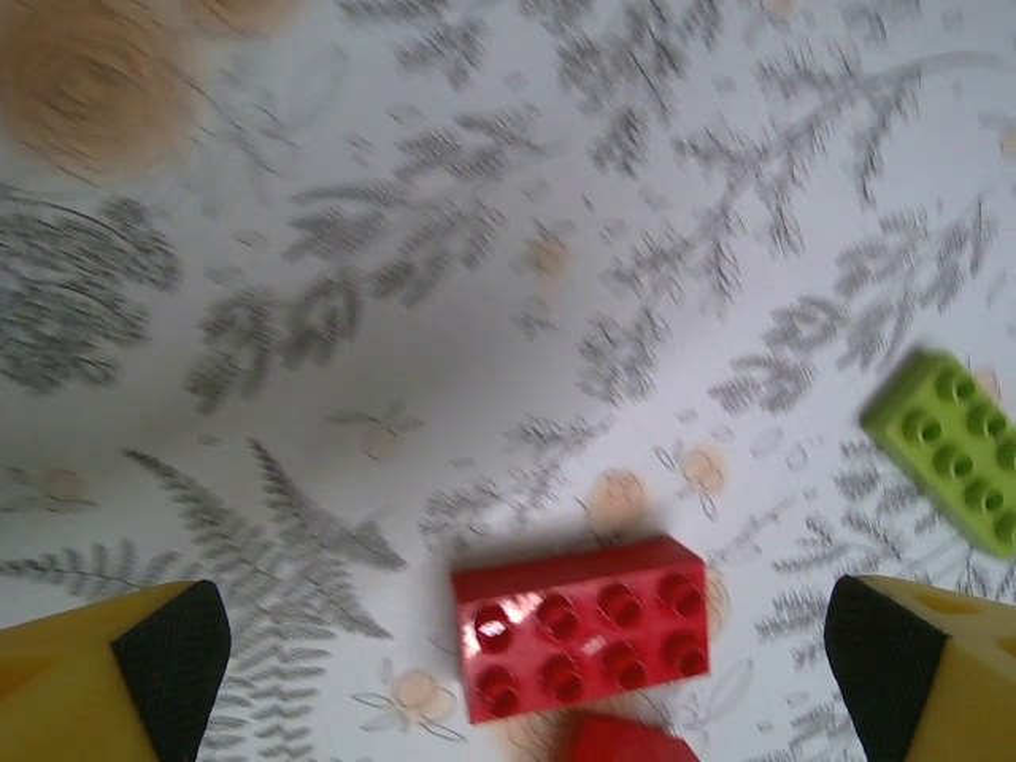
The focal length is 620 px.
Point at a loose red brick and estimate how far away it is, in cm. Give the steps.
Position in the image: (580, 627)
Edge pixels: (460, 649), (707, 607)
Span in pixels = √((707 − 460)² + (649 − 607)²) = 251 px
Physical span ≈ 6.3 cm
Depth = focal length × physical span ÷ span in pixels = 620 × 6.3 ÷ 251 = 15.6 cm
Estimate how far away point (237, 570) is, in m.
0.152
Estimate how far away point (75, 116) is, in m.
0.137
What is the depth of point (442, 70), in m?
0.152
